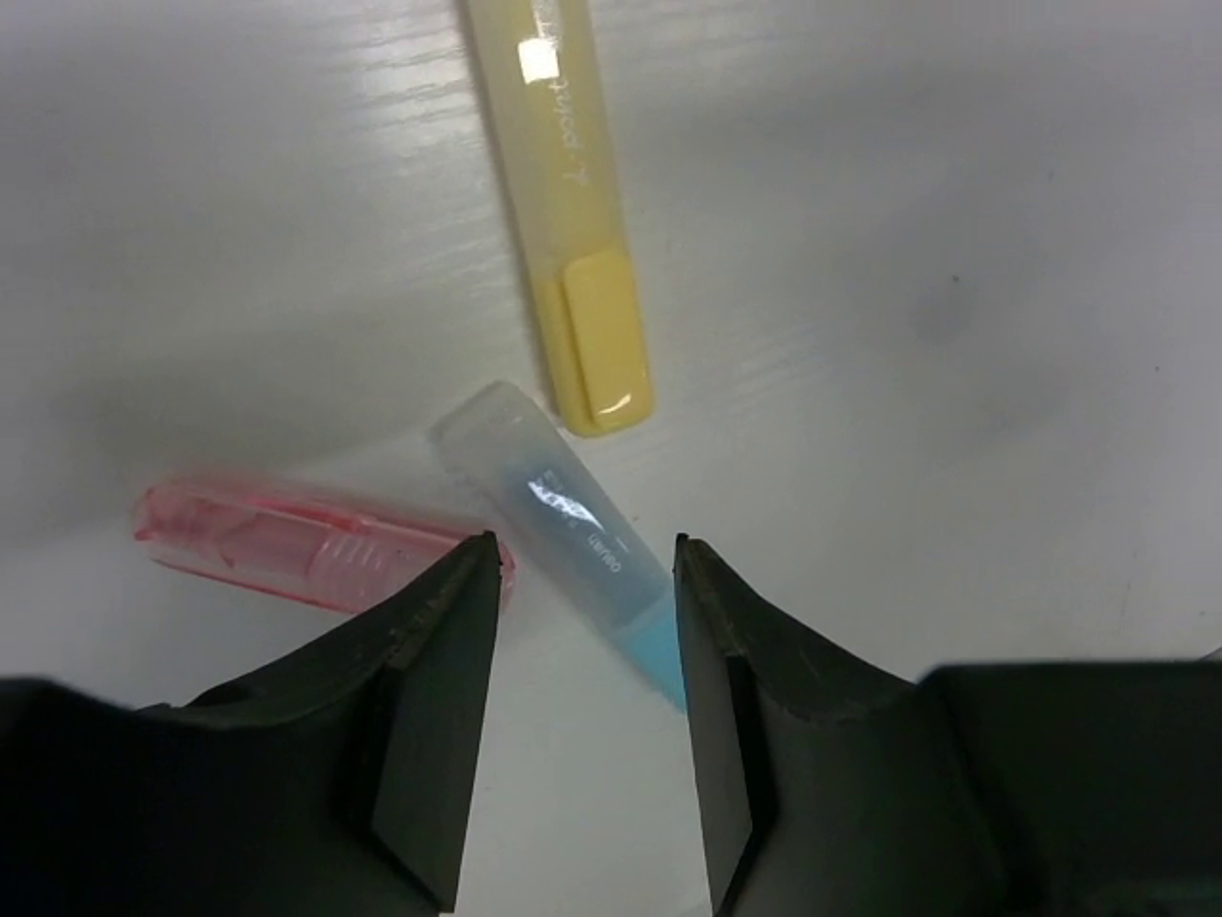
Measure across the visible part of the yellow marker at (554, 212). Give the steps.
True size ≈ 2.4 cm
Edge pixels: (513, 221), (619, 199)
Size in pixels = √((619 - 513)² + (221 - 199)²) = 108 px
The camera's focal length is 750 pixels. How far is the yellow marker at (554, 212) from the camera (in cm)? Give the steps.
Depth = focal length × true size / size in pixels = 750 × 2.4 / 108 = 16.7 cm
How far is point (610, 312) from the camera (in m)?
0.165
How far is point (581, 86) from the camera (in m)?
0.152
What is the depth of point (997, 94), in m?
0.199
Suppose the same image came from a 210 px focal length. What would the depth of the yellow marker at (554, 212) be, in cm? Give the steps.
Depth = focal length × true size / size in pixels = 210 × 2.4 / 108 = 4.7 cm
